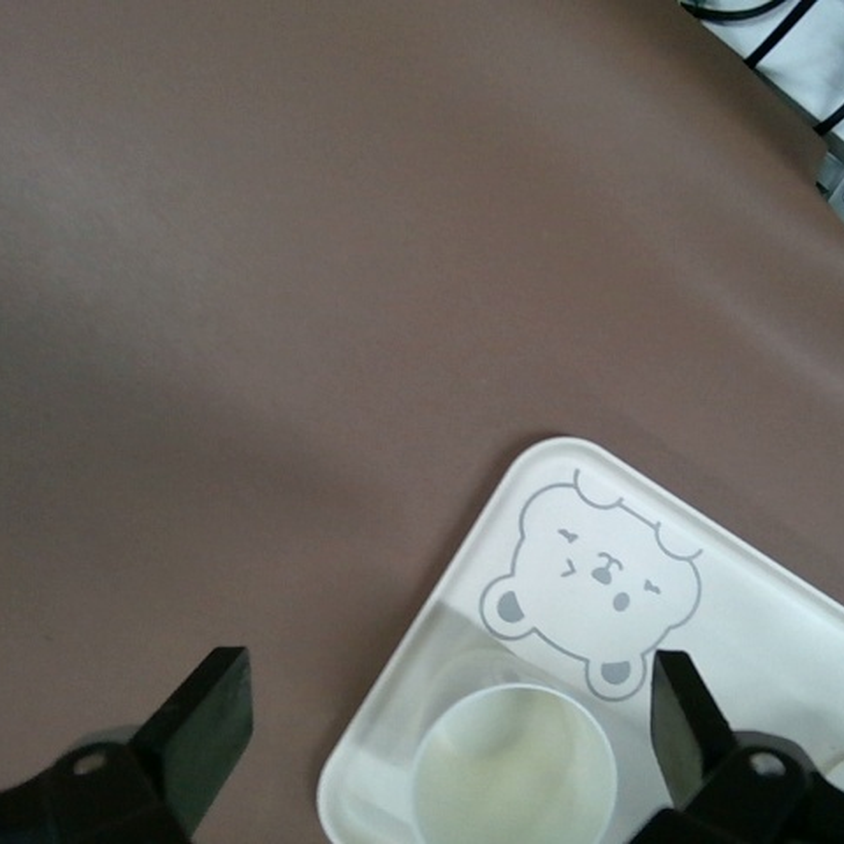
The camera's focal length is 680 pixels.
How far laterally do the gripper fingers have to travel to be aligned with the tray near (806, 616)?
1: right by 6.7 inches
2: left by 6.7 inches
1
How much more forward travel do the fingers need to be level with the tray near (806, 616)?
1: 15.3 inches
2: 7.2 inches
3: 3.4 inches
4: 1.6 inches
2
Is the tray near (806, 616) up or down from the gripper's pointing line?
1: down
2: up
1
